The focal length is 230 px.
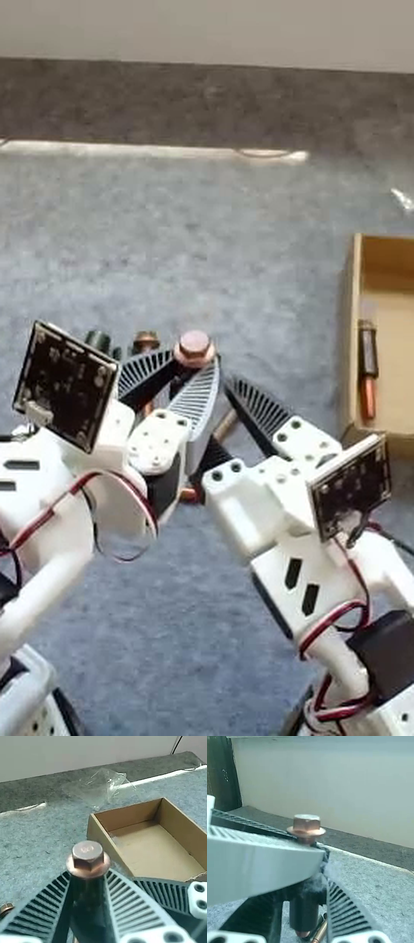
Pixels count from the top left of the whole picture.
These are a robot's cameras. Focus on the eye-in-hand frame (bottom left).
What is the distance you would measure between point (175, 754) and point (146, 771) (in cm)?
18.3

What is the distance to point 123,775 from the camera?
1.659 ft

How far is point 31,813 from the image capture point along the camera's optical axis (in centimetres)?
40.1

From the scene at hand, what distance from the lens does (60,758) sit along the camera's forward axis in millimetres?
501

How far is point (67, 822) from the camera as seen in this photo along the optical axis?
39.9 cm

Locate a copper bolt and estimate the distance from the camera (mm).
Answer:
(88, 859), 105 mm

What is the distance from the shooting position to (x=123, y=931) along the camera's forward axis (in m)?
0.083

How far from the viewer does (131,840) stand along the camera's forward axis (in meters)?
0.388

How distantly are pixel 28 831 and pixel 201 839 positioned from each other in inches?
10.80

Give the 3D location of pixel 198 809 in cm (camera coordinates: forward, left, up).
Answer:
(49.2, -20.2, 6.4)

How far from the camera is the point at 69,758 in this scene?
1.687 feet

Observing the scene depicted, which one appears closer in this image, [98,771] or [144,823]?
[144,823]

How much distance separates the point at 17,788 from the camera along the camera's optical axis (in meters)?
0.448

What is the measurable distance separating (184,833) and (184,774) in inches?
11.25

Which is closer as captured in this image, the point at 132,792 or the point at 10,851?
the point at 10,851

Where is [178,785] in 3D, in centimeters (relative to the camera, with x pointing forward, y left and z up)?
(55.7, -18.0, 13.2)

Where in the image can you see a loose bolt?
[6, 909]

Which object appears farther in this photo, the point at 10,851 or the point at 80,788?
the point at 80,788

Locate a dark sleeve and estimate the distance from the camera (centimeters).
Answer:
[87,902], 12.0 centimeters

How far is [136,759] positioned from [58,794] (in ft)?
0.930
